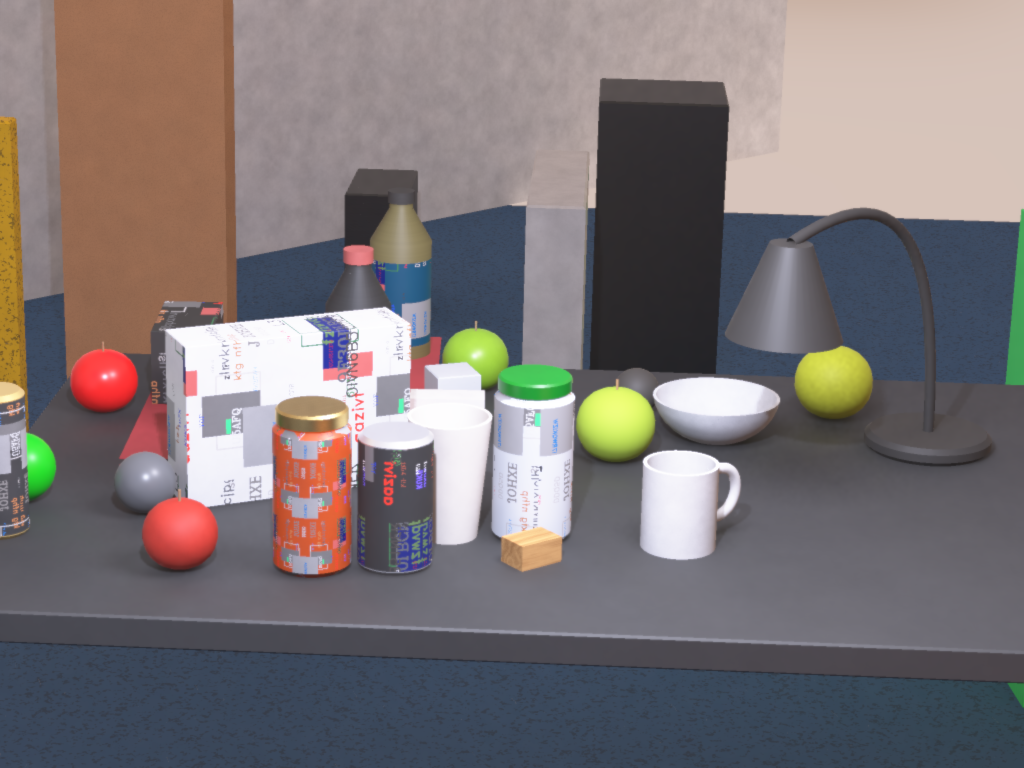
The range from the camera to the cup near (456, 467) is 2.1 meters.
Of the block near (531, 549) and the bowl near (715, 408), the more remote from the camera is the bowl.
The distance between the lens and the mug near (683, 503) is 2.1 meters.
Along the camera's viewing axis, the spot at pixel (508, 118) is 7.0 meters out.
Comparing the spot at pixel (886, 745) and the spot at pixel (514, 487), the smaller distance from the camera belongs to the spot at pixel (514, 487).
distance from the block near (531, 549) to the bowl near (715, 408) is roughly 0.5 meters
